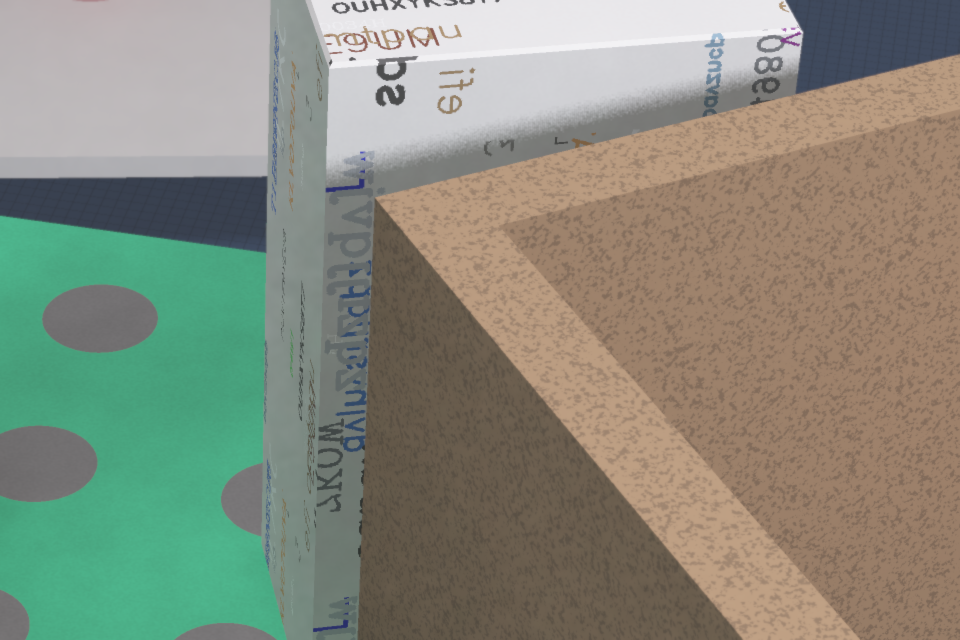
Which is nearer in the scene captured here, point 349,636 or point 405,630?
point 405,630

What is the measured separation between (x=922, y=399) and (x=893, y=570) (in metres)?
0.04

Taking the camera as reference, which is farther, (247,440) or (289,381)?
(247,440)

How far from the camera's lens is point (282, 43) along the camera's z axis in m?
0.67

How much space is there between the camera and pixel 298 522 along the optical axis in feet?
2.33

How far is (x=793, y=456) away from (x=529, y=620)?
8.2 centimetres

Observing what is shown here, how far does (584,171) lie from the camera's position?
498mm

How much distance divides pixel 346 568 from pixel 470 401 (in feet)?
0.74

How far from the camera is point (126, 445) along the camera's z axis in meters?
0.79

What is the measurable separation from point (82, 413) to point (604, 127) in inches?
8.01

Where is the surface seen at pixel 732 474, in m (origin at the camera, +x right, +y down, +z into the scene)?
(0.039, 0.024, 0.539)

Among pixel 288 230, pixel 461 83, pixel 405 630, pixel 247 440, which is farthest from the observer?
pixel 247 440

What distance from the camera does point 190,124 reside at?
1.79m

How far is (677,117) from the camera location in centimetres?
64.7

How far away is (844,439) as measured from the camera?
1.794 feet

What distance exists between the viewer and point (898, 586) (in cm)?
57.4

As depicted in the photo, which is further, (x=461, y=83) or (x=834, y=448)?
(x=461, y=83)

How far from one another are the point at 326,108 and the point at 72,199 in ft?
5.40

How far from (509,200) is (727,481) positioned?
7.3 cm

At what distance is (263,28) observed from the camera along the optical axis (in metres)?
1.87

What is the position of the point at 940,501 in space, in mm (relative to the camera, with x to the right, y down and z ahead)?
(76, 30, 567)

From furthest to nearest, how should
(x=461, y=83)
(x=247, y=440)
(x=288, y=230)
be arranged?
(x=247, y=440)
(x=288, y=230)
(x=461, y=83)

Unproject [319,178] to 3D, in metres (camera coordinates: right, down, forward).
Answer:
(-0.030, -0.026, 0.645)
